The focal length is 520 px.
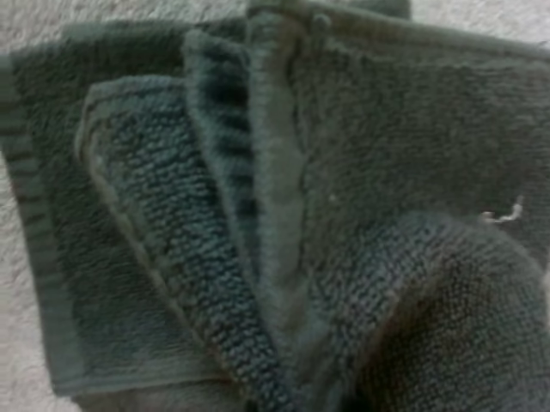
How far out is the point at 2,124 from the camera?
0.165 m

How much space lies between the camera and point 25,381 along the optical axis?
23.6 centimetres

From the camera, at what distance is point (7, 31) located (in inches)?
8.28

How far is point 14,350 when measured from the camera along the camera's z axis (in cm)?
23.4

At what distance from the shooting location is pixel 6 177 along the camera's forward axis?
0.554ft

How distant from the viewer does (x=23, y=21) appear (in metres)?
0.210
